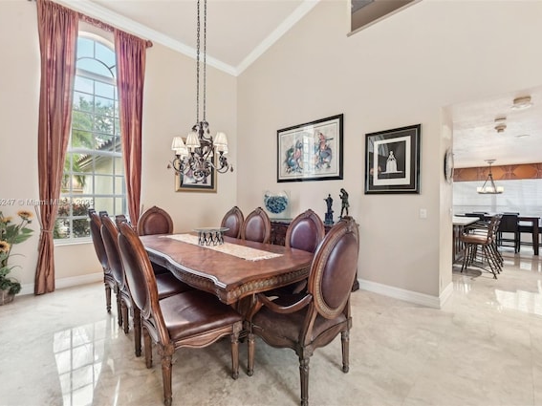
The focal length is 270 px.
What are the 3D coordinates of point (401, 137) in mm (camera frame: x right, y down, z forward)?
(1615, -818, 3301)

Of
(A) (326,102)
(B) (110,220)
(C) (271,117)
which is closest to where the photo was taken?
(B) (110,220)

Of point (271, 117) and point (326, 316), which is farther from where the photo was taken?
point (271, 117)

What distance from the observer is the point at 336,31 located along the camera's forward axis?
12.9ft

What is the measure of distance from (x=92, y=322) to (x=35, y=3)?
157 inches

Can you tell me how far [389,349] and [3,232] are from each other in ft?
14.3

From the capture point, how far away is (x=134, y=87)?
4.21m

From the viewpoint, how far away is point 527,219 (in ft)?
19.0

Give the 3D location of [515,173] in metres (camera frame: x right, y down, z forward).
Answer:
(6.84, -0.83, 7.37)

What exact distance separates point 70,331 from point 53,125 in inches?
102

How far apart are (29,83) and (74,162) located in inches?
42.5

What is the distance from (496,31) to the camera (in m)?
2.62

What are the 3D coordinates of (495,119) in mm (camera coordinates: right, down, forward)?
(2998, -1110, 3521)

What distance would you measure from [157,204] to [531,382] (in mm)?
4780

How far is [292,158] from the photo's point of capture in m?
4.61

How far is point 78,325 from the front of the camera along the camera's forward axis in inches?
104

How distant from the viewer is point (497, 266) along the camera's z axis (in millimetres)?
4528

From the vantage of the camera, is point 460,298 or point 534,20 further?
point 460,298

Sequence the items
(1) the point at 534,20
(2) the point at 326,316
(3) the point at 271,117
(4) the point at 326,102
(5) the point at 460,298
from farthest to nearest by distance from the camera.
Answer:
(3) the point at 271,117
(4) the point at 326,102
(5) the point at 460,298
(1) the point at 534,20
(2) the point at 326,316

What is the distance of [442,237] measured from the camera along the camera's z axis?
10.2 feet

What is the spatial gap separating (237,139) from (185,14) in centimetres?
227

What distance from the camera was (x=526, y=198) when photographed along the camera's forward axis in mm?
7424

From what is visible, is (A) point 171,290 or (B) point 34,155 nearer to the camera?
(A) point 171,290
